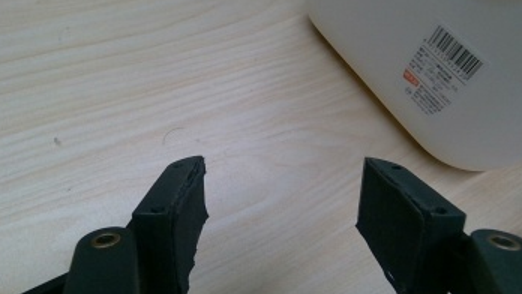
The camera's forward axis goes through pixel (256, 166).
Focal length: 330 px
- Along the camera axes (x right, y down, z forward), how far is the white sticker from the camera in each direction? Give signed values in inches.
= (3.2, -1.7, 5.5)
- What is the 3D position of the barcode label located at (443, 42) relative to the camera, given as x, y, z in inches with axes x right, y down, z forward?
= (3.1, -2.0, 5.3)
